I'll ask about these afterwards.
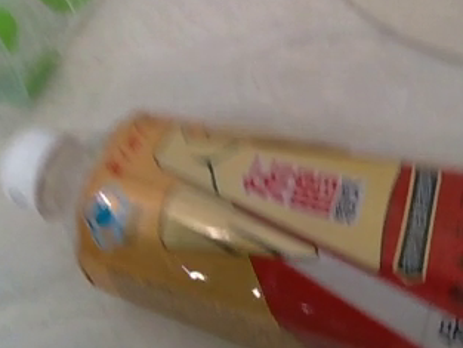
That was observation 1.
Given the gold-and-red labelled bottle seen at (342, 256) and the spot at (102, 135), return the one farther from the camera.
the spot at (102, 135)
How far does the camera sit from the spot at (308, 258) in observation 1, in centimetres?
Maybe 15.8 centimetres.
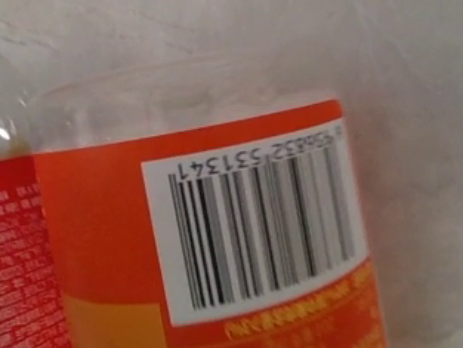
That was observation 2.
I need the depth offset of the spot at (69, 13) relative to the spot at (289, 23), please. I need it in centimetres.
2.0 centimetres.
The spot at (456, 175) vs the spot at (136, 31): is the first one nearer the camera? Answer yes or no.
yes
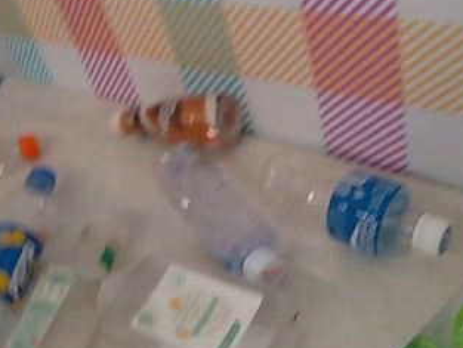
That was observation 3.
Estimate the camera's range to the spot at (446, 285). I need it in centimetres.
Its depth is about 47.0 centimetres.
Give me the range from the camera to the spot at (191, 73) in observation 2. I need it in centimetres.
The spot at (191, 73) in observation 2 sits about 14.6 centimetres away.
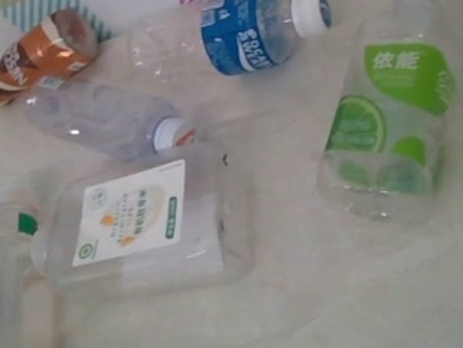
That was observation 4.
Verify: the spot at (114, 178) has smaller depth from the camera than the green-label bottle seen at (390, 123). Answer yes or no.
no
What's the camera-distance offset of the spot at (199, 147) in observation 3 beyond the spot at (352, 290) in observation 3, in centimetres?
It's 14.3 centimetres deeper.
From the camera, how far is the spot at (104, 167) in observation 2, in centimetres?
Approximately 9.5 centimetres.
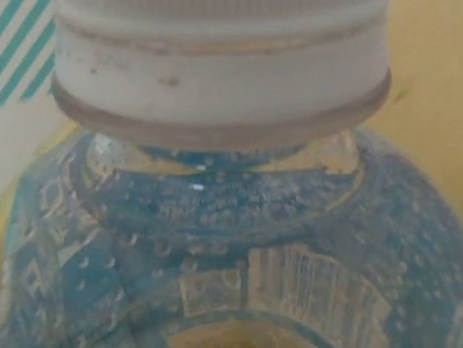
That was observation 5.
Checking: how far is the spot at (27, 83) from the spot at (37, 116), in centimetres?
Approximately 1.9 centimetres.
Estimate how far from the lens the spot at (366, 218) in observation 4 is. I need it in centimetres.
36.3 centimetres or so.
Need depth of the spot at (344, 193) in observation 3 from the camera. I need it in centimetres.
Approximately 47.9 centimetres.
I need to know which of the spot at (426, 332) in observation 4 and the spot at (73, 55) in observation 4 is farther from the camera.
It's the spot at (73, 55) in observation 4.
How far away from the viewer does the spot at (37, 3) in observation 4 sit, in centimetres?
Its depth is about 55.3 centimetres.
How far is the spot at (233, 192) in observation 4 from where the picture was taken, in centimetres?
39.1 centimetres.
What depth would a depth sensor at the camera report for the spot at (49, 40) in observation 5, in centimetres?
It's 23.5 centimetres away.
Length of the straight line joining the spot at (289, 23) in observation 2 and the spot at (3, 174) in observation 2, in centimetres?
Around 7.2 centimetres.
